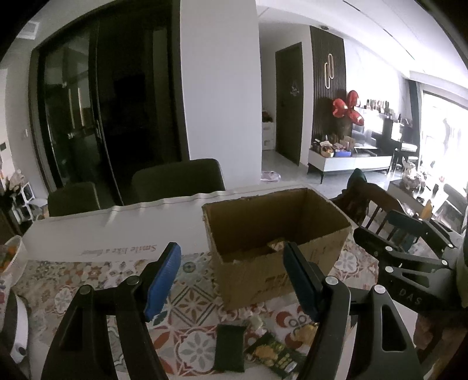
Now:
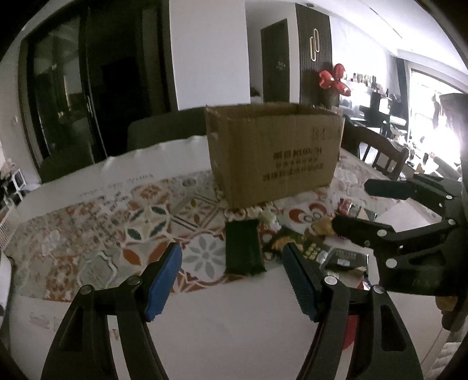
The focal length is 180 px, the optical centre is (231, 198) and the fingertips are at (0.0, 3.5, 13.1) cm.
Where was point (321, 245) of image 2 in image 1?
[294, 355]
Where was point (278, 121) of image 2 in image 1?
[273, 259]
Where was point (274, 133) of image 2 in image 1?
[267, 267]
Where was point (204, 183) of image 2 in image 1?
[203, 270]
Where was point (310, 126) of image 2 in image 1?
[309, 250]
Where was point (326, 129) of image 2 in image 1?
[327, 246]
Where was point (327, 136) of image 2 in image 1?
[327, 250]
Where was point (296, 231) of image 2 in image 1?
[277, 339]
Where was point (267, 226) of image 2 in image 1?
[253, 330]
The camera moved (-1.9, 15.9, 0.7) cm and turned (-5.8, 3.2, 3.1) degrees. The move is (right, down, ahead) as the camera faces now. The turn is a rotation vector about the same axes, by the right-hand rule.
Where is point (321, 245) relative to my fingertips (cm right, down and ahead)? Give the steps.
Match in image 1: (294, 355)
Lens distortion: too large to triangulate
Depth by eye ≈ 20.8 cm
Right of the camera ≈ 11.6 cm
Down from the camera ≈ 6.1 cm
From the fingertips = (right, down, depth) − fingertips = (11.6, 6.1, 20.8) − (0.0, 3.5, 13.1) = (11.6, 2.6, 7.7) cm
Is that point where the fingertips would close? no
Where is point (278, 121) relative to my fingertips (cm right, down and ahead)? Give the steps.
Match in image 1: (273, 259)
Lens distortion: too large to triangulate
Depth by eye ≈ 22.6 cm
Right of the camera ≈ 6.5 cm
Down from the camera ≈ -10.7 cm
From the fingertips = (right, down, depth) − fingertips = (6.5, -10.7, 22.6) − (0.0, 3.5, 13.1) = (6.5, -14.2, 9.5) cm
Is that point where the fingertips would close? no
